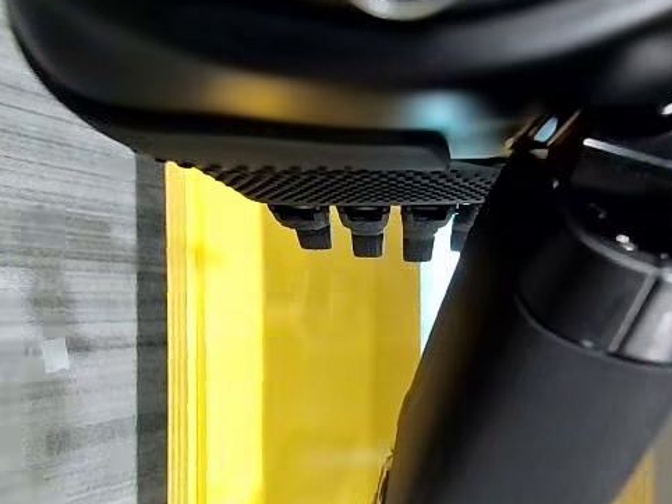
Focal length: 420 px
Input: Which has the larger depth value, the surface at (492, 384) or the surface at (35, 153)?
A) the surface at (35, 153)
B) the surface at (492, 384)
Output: A)
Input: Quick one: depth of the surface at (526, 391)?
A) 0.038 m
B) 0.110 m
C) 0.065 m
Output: C)
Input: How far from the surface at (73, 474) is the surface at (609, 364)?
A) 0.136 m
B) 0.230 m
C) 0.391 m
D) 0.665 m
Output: D)
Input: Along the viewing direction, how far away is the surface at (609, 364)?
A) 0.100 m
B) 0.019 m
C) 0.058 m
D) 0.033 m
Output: C)
